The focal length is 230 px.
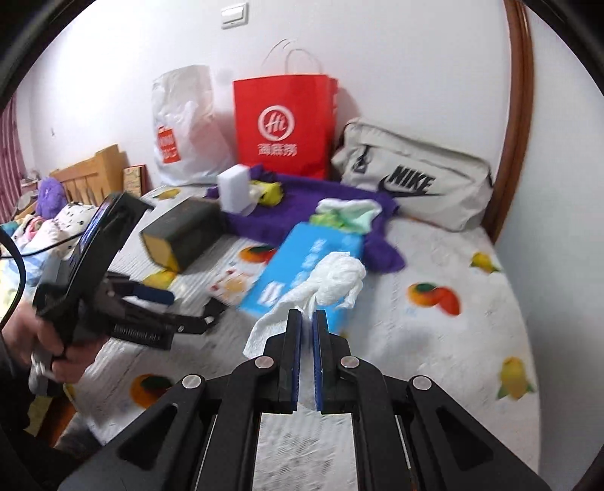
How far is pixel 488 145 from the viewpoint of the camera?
0.44 meters

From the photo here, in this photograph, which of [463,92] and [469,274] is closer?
[469,274]

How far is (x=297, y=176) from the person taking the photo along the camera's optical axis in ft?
1.65

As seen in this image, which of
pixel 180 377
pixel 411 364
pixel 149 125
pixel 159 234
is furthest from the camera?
pixel 149 125

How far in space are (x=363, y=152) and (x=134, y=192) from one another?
0.94 m

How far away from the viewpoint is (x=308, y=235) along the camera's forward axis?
0.921ft

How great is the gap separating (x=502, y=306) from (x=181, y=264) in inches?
19.06

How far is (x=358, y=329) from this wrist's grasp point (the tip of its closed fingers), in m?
0.13

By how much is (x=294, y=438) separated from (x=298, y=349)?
13.1 centimetres

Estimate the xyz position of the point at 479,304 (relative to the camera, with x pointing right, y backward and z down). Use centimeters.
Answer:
(25.0, -26.4, 6.9)

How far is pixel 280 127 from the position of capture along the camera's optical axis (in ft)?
1.54

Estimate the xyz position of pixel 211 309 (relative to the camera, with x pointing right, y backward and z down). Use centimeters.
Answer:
(-11.4, -25.6, 6.2)

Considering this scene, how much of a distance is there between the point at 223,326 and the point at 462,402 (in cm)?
27.0

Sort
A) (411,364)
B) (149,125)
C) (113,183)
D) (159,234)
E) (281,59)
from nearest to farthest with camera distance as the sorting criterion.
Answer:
(411,364) → (159,234) → (281,59) → (149,125) → (113,183)

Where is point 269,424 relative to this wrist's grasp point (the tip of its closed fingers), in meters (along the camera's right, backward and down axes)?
(-0.033, -0.030, 0.106)

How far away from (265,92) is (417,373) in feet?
1.89

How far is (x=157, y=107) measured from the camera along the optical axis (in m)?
0.40

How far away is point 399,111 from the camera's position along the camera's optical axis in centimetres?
47.3

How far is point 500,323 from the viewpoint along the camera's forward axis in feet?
0.77

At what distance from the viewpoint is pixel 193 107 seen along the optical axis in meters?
0.41

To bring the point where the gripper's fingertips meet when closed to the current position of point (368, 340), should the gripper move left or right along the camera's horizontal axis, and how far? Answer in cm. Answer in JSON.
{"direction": "right", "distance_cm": 6.5}

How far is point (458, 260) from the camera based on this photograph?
34.4cm

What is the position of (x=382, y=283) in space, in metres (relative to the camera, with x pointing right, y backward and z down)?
(0.101, -0.298, 0.036)

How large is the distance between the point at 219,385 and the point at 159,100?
0.62m

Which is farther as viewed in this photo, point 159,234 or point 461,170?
point 461,170

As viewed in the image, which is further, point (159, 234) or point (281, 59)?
point (281, 59)

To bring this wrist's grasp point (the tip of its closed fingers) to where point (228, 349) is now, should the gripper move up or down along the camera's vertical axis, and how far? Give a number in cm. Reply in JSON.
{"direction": "down", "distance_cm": 5.9}
